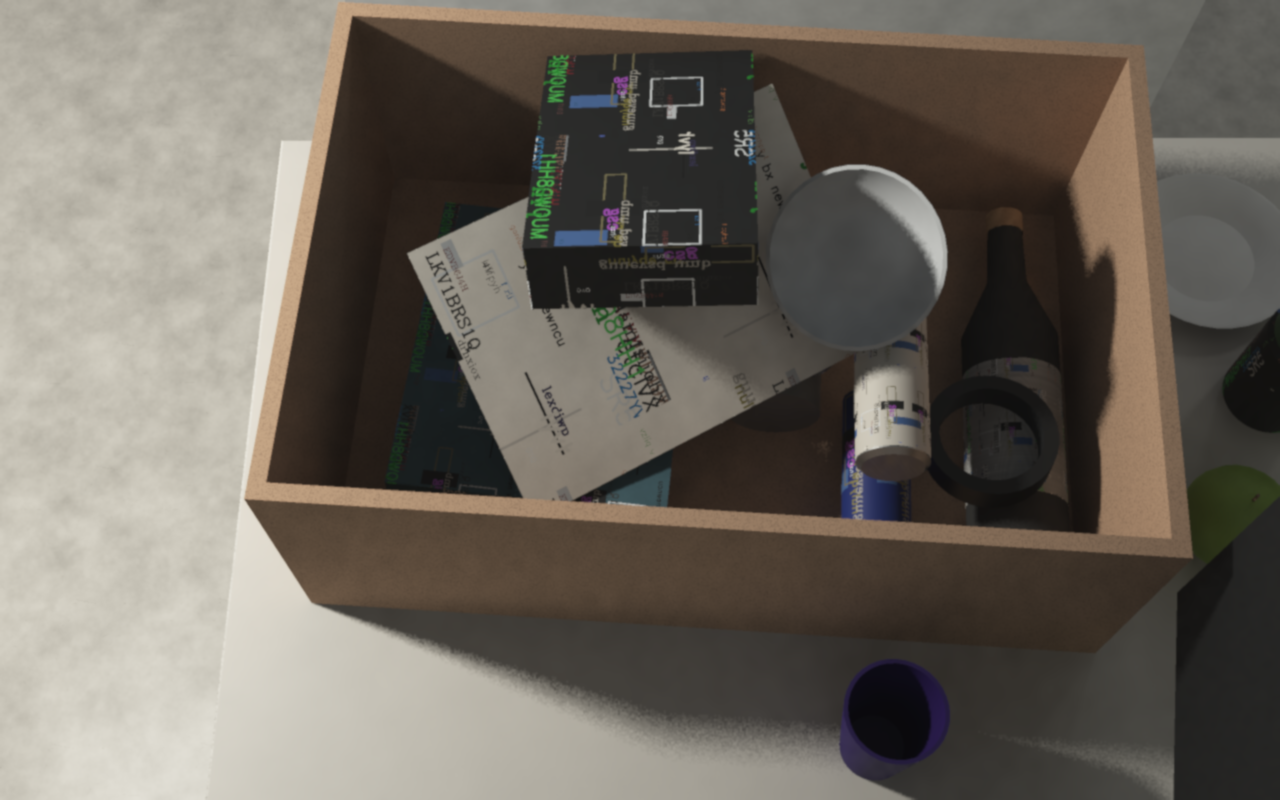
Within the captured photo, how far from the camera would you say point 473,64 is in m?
1.16

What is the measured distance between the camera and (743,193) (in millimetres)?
1006

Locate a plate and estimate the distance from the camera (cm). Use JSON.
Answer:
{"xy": [1219, 250], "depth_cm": 128.4}

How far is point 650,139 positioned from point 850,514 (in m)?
0.32

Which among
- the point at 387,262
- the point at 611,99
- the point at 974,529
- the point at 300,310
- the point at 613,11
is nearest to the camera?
the point at 974,529

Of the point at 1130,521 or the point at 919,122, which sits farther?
the point at 919,122

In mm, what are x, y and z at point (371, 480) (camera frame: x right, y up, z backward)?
(-214, -64, -1193)

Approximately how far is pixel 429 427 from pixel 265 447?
16.9cm

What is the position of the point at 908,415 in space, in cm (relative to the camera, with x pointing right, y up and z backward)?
(18.8, -1.1, -105.0)

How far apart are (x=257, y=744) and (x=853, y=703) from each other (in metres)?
0.44

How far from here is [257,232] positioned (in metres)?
2.31

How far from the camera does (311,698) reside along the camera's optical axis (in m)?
1.12

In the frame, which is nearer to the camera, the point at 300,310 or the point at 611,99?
the point at 300,310

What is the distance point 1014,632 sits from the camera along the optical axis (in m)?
1.10

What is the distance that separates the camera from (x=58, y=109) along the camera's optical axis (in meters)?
2.41

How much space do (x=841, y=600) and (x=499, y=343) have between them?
0.994 ft

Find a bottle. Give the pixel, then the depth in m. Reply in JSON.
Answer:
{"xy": [1023, 358], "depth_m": 1.156}

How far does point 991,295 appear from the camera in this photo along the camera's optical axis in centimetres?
120.1

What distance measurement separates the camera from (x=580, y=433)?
108.1 cm
